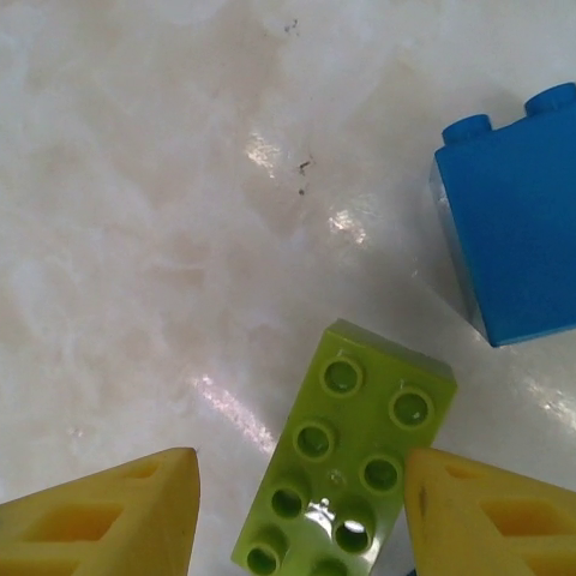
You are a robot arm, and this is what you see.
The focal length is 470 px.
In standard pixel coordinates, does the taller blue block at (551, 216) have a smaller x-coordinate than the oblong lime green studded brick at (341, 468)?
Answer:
No.
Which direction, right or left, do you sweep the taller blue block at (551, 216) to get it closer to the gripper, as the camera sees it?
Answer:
Left.
